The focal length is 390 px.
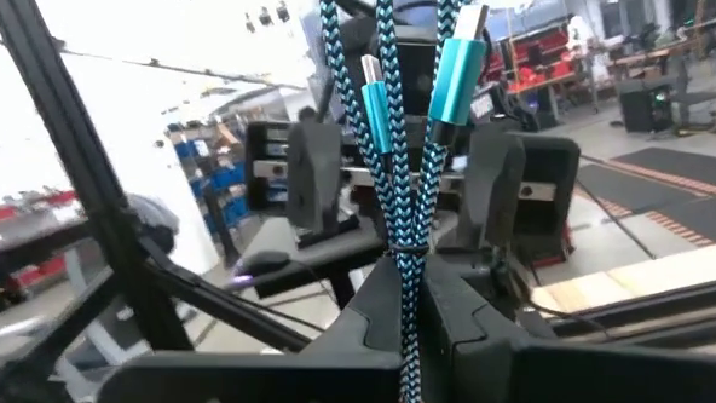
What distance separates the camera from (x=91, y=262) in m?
1.54

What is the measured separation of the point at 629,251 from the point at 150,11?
424.9cm

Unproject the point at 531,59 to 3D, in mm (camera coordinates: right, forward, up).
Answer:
(1983, 4441, 1616)

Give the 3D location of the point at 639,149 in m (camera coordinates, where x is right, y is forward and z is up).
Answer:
(2.696, 3.695, 0.499)

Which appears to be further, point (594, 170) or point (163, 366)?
point (594, 170)

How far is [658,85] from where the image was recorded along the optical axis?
4.00m

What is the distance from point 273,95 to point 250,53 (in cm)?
49.8

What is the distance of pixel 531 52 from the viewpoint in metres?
4.42

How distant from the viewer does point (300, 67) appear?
454.6 centimetres

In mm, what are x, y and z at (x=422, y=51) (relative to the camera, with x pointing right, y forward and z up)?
(36, 219, 84)

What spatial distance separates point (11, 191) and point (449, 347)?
532.5cm

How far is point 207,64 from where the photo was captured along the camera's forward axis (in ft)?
13.51

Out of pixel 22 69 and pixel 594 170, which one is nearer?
pixel 22 69

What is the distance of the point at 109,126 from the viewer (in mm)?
3487

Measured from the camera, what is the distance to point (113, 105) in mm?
3513

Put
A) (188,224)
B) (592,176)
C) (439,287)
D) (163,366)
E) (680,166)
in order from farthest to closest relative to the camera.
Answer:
(188,224)
(592,176)
(680,166)
(439,287)
(163,366)

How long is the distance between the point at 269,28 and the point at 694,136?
14.418ft

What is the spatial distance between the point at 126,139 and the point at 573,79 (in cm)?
475.5

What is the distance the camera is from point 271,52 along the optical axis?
14.572 feet

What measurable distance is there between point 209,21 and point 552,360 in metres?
4.66

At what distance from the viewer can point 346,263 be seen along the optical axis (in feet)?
2.64

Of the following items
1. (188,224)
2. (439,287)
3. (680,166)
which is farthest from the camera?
(188,224)

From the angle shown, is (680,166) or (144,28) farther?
(144,28)
